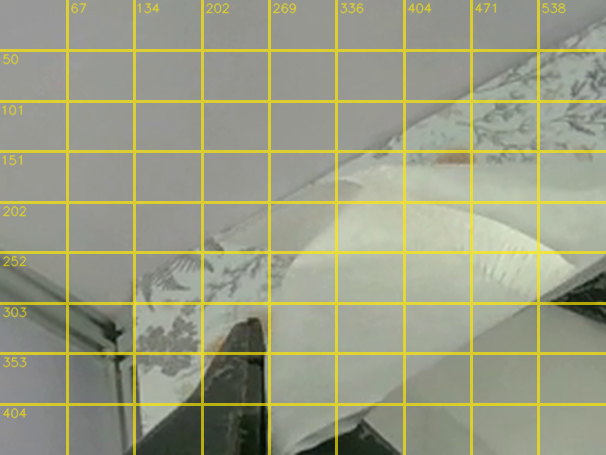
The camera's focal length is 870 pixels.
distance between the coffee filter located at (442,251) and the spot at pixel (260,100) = 23.9 in
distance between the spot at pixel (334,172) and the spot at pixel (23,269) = 11.9 in
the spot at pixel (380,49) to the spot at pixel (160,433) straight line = 25.4 in
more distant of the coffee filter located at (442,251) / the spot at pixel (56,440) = The spot at pixel (56,440)
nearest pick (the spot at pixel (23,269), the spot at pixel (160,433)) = The spot at pixel (160,433)
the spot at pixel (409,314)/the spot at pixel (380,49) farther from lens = The spot at pixel (380,49)
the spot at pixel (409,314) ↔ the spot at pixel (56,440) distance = 27.5 in
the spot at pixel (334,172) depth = 31.6 in
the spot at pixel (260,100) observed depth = 28.6 in
